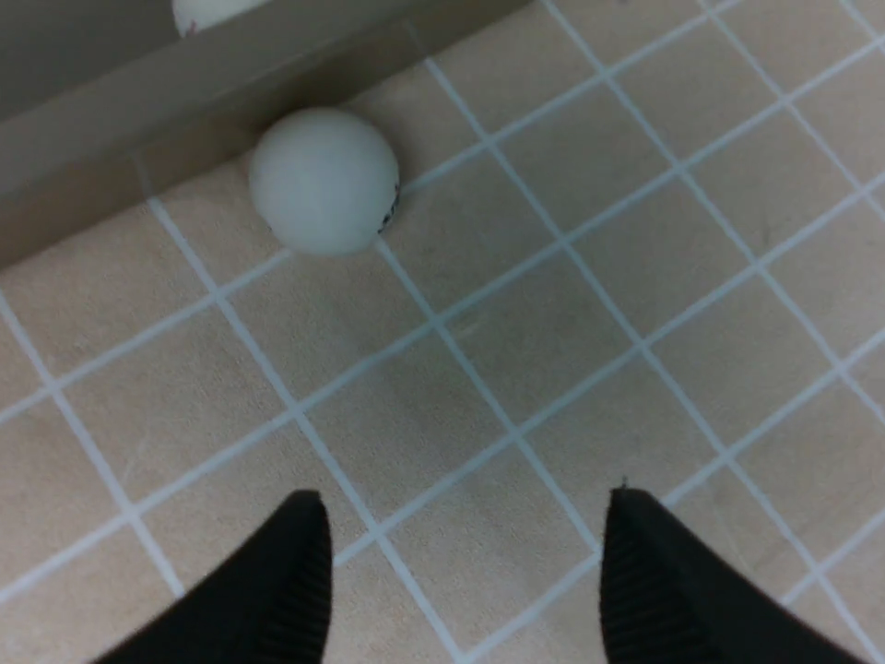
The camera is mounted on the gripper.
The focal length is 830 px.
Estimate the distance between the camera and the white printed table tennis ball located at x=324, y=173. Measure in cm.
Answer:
20.9 centimeters
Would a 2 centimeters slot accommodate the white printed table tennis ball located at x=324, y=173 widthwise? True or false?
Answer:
False
